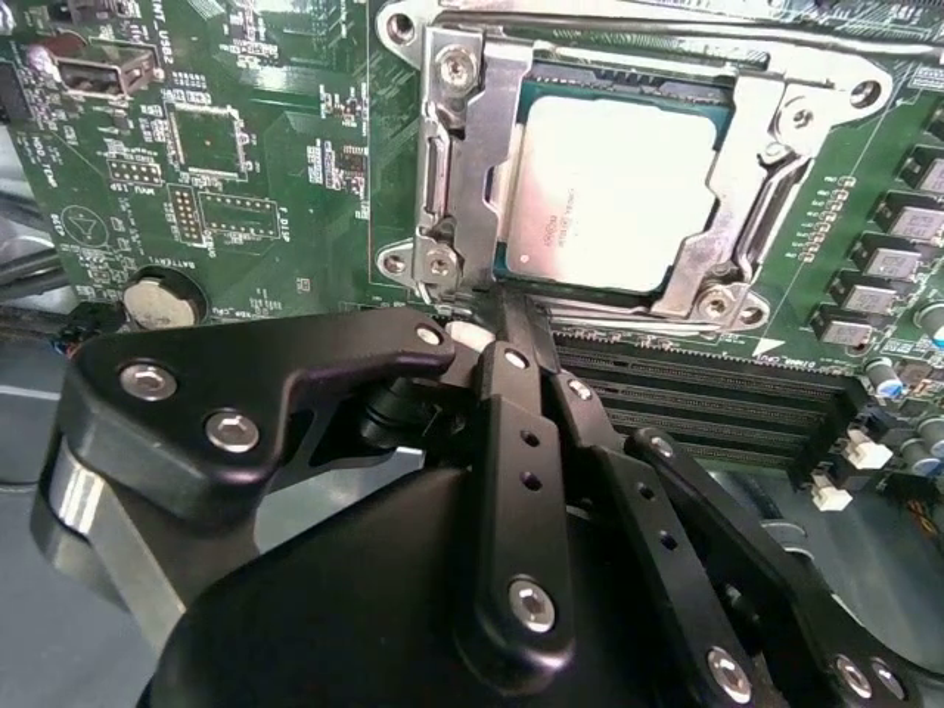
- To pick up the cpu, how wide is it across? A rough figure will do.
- Looks like 2 inches.
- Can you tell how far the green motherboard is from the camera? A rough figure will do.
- The camera is 5 inches from the green motherboard.
